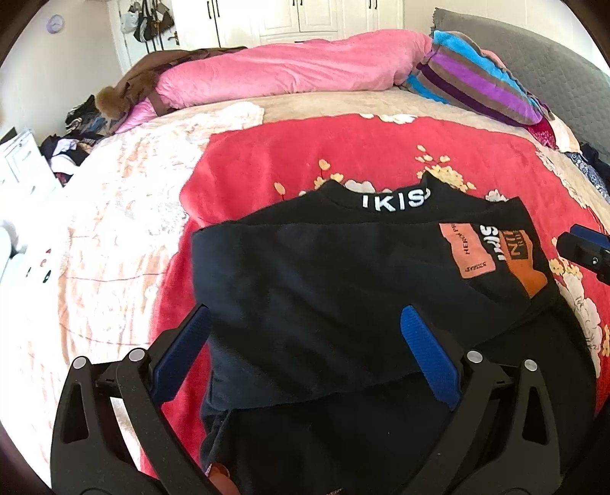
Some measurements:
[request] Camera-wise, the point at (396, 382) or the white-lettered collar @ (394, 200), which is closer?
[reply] point at (396, 382)
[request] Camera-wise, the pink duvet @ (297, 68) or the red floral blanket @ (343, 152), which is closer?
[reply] red floral blanket
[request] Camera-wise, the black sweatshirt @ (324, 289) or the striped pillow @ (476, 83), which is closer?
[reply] black sweatshirt
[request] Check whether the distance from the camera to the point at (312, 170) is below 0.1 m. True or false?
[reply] False
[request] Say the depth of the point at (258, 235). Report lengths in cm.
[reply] 19.3
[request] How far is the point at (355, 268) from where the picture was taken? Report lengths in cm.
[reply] 17.5
